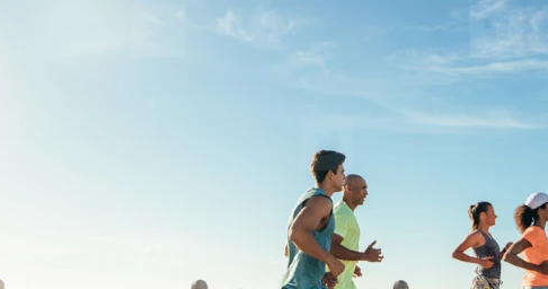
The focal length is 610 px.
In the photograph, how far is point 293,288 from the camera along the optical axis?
166 inches

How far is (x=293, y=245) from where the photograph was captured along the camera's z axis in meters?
4.52

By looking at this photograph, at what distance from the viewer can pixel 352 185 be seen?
17.7ft

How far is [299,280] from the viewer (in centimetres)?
421

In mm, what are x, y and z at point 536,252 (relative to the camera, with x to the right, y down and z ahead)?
(2463, 1015, 5517)

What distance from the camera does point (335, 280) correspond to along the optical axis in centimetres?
411

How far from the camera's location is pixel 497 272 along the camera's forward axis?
6.20 m

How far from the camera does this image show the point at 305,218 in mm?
4083

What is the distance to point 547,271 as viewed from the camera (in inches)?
213

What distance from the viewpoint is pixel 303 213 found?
4.10 meters
